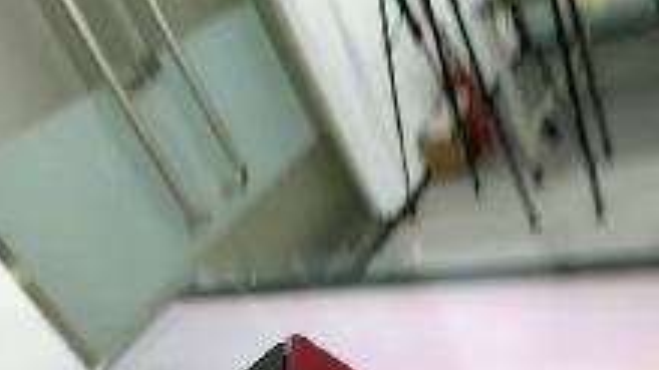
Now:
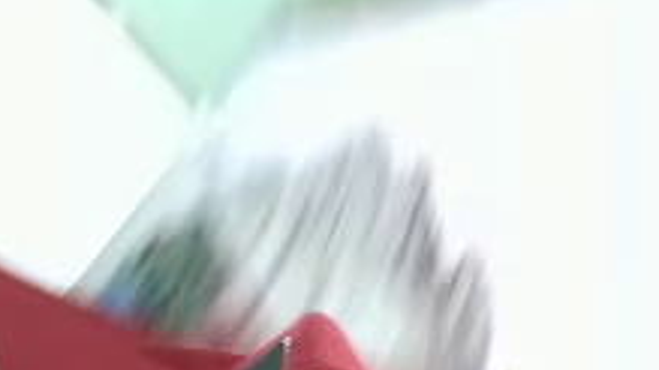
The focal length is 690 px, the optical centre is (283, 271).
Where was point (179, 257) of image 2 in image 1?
out of view
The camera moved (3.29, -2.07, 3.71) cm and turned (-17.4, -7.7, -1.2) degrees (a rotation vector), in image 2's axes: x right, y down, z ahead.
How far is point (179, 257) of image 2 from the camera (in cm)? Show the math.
In image 1: out of view, so can't triangulate
Depth ≈ 111.8 cm
